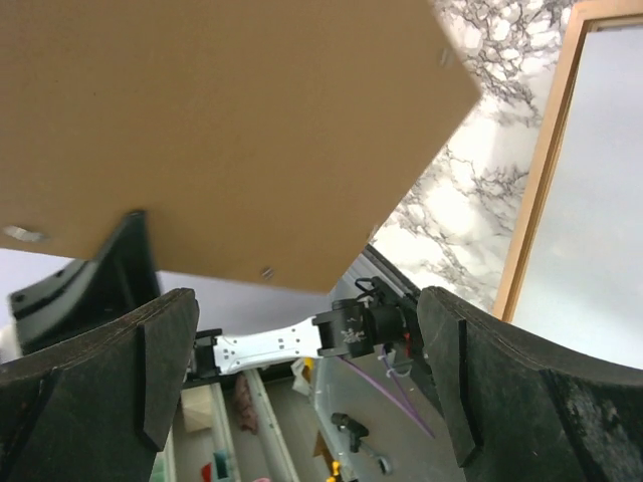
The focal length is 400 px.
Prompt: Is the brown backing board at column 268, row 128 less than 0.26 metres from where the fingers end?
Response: Yes

